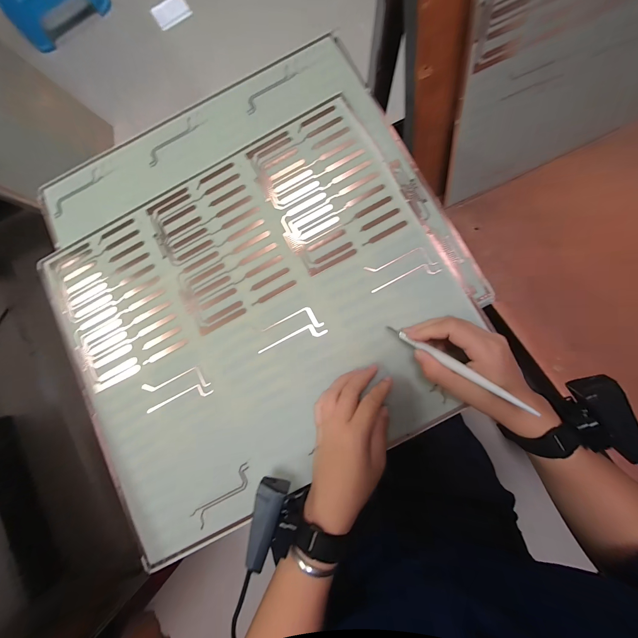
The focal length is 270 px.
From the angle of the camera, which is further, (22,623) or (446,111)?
(22,623)

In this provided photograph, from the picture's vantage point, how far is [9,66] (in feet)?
2.38

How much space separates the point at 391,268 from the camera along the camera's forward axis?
33.5 cm

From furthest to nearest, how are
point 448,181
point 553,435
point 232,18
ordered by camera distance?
point 232,18 → point 448,181 → point 553,435

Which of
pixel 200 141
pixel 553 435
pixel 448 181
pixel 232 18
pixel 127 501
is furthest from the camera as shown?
pixel 232 18

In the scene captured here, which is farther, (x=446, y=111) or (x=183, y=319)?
(x=446, y=111)

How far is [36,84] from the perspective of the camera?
771 mm

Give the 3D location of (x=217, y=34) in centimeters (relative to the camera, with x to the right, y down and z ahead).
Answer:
(-62.1, -174.1, 165.2)

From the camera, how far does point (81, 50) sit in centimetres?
115.2

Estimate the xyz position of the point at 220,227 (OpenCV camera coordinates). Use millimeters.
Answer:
(-133, -123, 364)

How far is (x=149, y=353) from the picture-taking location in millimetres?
350

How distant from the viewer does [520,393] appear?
255 millimetres

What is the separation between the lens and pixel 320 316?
332 millimetres

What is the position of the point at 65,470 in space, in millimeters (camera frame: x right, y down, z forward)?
(-836, 499, 890)

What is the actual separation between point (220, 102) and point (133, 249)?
0.24 m

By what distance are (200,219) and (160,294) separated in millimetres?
116

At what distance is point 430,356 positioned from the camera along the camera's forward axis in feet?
0.90

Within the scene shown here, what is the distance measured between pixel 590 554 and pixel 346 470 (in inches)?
10.60

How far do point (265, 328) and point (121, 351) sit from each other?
0.19 metres

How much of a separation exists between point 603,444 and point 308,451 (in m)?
0.28

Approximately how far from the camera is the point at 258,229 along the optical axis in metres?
0.36

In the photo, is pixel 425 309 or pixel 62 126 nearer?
pixel 425 309

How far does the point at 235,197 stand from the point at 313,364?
248 millimetres
